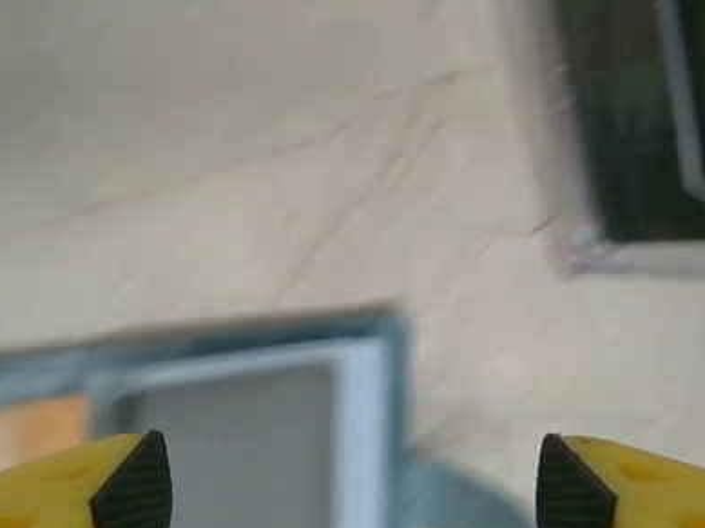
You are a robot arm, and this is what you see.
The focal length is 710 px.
Input: What's the z-distance of the spot at (x=477, y=46) from the camera?
1: 0.37 meters
2: 0.19 meters
Output: 2
Input: Measured from the camera, is the spot at (x=98, y=432) farther than the spot at (x=676, y=262)?
1: No
2: Yes
Output: 1
Input: How far does the camera sit from the spot at (x=280, y=68)?
1: 0.16 meters
2: 0.58 meters
3: 0.25 meters
4: 0.38 meters
Output: 1
Input: How distant is the spot at (x=280, y=68) from the spot at (x=98, y=432)?
1: 0.18 meters
2: 0.09 meters
Output: 2
Input: Depth to the spot at (x=332, y=423), please.
1: 0.09 meters
2: 0.18 meters
Output: 2
Input: Based on this photo, what's the distance between the spot at (x=676, y=262) and the spot at (x=332, y=423)?
1: 0.48 meters
2: 0.13 meters
3: 0.25 meters
4: 0.91 meters
Output: 2
